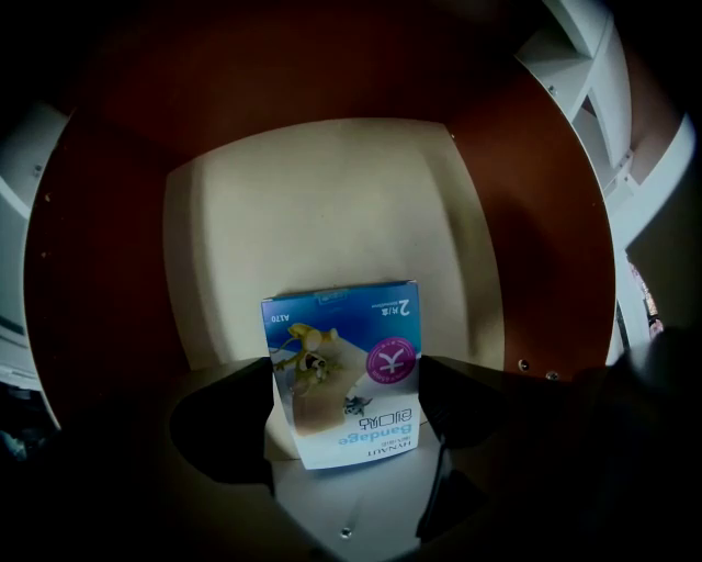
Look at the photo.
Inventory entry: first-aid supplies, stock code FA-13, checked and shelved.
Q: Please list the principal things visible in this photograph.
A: The photograph shows a printed bandage box, dark gripper fingers, a brown-walled compartment with a pale base, and white structures outside it.
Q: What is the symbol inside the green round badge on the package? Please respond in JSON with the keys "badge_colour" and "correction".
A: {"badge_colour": "magenta", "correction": "The round badge is magenta rather than green, and it contains a white symbol."}
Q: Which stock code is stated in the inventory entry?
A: Stock code FA-13.
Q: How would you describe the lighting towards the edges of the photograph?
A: The edges of the photograph are dark and heavily shadowed, particularly in the corners.
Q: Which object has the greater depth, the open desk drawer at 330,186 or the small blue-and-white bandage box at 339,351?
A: The open desk drawer.
